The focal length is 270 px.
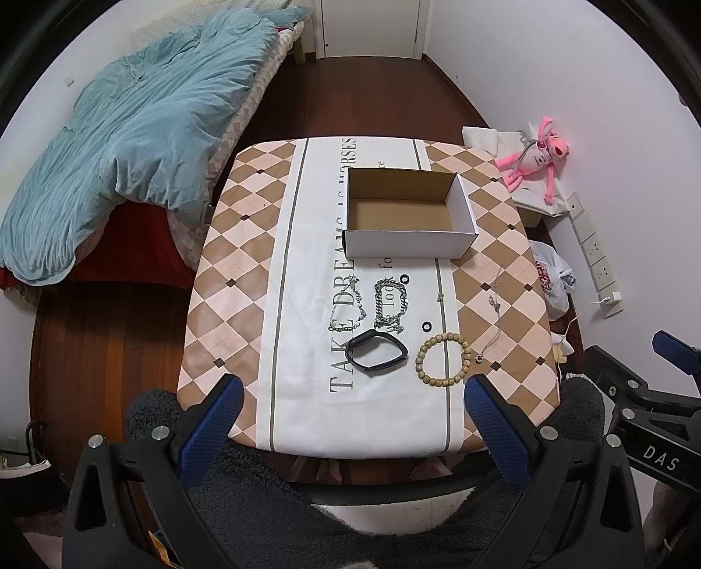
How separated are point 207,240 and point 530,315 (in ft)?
1.807

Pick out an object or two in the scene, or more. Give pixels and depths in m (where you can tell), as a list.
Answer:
- open white cardboard box [409,219]: 0.418 m
- blue duvet [131,131]
- table [236,271]: 0.386 m
- black wristband [377,350]: 0.345 m
- thin chain bracelet [348,304]
- wooden bead bracelet [442,360]

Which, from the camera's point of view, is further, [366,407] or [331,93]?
[331,93]

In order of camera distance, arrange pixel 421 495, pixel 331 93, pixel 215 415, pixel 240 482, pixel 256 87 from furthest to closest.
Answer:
pixel 331 93 > pixel 256 87 > pixel 421 495 > pixel 240 482 > pixel 215 415

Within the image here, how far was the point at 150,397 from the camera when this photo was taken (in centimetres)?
29.2

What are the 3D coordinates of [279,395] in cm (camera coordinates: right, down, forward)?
(-9.3, 12.6, 32.2)

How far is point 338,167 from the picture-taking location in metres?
0.466

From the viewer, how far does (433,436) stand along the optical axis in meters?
0.301

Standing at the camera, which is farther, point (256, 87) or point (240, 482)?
point (256, 87)

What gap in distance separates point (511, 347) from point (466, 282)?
0.395 feet

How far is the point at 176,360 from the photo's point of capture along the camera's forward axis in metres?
0.773

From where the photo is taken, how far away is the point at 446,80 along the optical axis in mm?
1413

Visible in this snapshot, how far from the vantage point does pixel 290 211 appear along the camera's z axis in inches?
16.80

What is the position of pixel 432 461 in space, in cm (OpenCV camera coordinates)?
(20.9, 42.3, 58.0)

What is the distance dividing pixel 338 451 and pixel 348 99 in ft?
5.718

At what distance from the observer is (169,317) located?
0.825 meters

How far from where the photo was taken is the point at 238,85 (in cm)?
51.9

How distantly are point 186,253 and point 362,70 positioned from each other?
6.544ft
